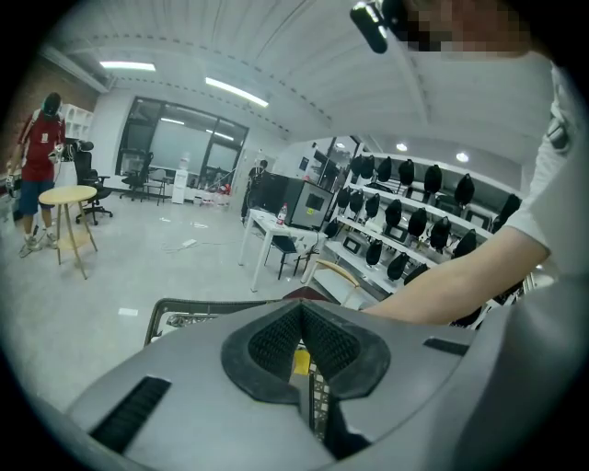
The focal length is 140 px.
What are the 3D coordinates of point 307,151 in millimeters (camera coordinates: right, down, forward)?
(367, -2861, 4382)

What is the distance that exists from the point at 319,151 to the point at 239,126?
291.5 cm

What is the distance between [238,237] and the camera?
239.1 centimetres

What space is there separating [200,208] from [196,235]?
1.584m

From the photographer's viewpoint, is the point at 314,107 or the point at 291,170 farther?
the point at 291,170

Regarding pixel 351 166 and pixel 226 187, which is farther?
pixel 226 187

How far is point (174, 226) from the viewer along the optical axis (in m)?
1.859

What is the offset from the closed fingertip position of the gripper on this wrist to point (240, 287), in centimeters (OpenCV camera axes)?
(-60.7, 51.8, 124.7)

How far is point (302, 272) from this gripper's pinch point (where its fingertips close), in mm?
1985

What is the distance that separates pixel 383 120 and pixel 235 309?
10.049 ft

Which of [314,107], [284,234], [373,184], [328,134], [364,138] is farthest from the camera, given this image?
[364,138]

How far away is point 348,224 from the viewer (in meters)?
1.515

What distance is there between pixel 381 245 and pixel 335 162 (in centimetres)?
516.9

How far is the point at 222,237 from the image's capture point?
2.173 m

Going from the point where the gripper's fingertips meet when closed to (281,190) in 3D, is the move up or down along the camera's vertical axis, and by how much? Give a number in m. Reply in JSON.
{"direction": "up", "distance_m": 0.527}

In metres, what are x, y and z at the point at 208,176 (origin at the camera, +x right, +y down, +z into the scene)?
(-2.516, -1.638, 3.380)

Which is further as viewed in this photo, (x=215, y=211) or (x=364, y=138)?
(x=364, y=138)

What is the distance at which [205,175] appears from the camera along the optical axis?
333.3cm

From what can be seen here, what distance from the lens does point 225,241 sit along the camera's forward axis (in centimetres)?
210.2

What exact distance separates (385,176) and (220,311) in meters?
1.665

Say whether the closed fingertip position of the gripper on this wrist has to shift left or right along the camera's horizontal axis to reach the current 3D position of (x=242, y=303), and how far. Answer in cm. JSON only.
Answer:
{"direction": "left", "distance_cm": 22.4}

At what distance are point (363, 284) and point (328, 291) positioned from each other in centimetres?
80.5

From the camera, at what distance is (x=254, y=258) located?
1.959 meters

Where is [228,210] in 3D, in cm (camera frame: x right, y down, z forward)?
(-188.6, -65.1, 356.5)

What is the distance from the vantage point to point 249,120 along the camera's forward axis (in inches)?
125.06

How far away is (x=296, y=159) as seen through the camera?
4.316 m

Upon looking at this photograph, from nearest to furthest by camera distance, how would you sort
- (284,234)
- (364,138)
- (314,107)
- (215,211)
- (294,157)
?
(284,234)
(314,107)
(215,211)
(294,157)
(364,138)
